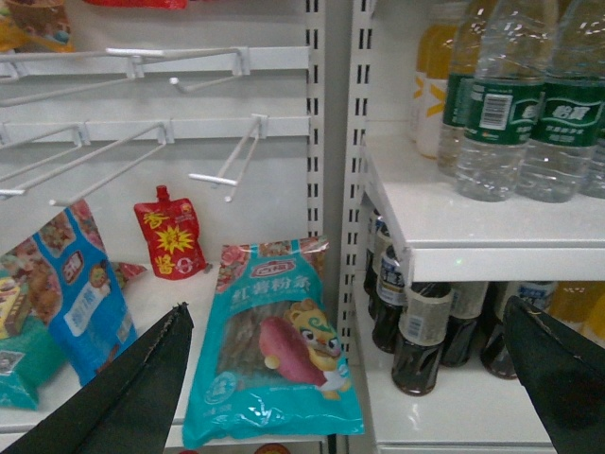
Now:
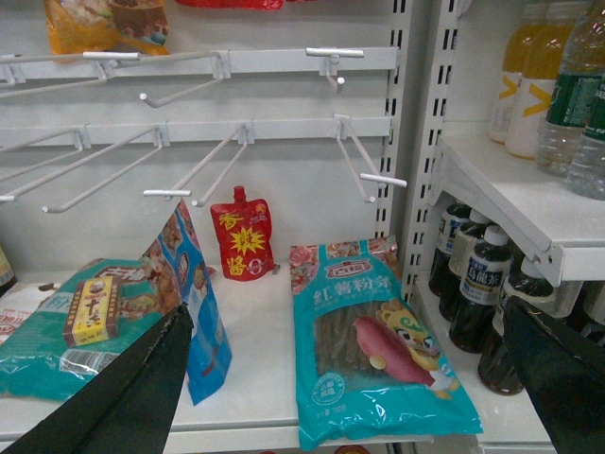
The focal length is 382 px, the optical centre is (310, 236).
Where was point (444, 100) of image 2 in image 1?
[365, 100]
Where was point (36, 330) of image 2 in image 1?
out of view
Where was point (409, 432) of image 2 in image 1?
[293, 432]
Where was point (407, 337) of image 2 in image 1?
[311, 337]
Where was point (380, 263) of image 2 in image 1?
[305, 263]
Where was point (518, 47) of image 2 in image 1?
[424, 47]
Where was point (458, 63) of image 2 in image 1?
[375, 63]
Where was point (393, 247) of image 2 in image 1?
[324, 247]
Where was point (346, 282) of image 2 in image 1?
[265, 281]
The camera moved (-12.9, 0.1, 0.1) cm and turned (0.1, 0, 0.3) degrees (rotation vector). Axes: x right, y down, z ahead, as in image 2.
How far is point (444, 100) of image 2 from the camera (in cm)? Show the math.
Same point in image 1: (365, 100)
Lens distortion: small
With the camera's turn undone = (365, 100) rotated by (-0.1, 0, -0.3) degrees = (364, 100)
Disparity in x = 364 - 444 = -80 px
Pixels from centre = 364 - 310 = 54 px
Depth = (focal length * move right - pixels from centre * move ahead) / disparity = (382 * (-12.9) - 54 * 0.1) / (-80) = (-4927.8 - 5.4) / (-80) = -4933.2 / (-80) = 61.7 cm
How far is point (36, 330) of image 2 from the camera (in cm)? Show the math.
Same point in image 1: out of view, so can't triangulate
Estimated depth ~ 50.7 cm
